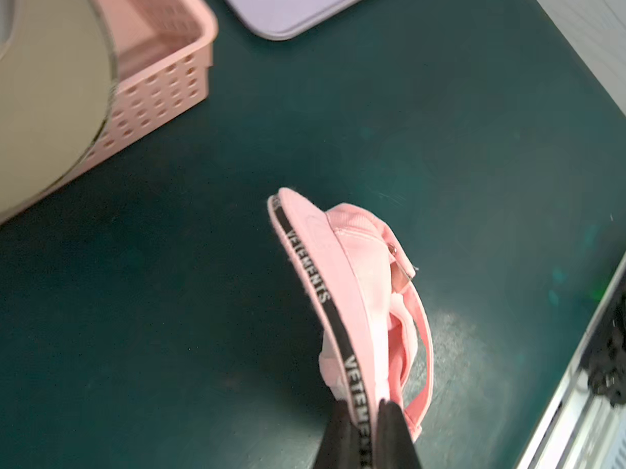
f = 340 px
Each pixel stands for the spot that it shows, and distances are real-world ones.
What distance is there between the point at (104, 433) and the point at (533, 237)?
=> approx. 0.444 meters
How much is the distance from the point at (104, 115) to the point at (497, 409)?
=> approx. 0.401 meters
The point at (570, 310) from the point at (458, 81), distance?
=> approx. 0.296 meters
